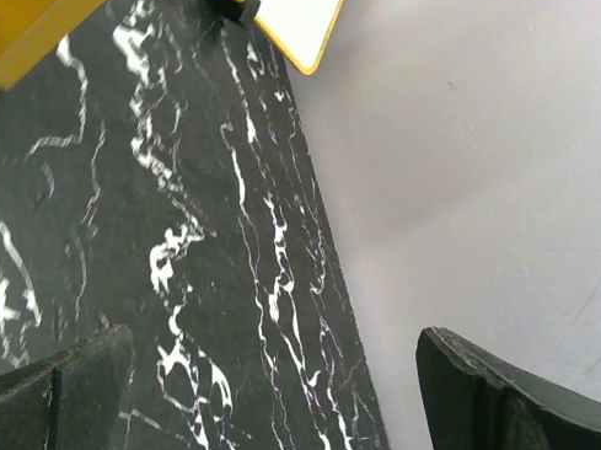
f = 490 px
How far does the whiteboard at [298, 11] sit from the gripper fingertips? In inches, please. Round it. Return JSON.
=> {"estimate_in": 17}
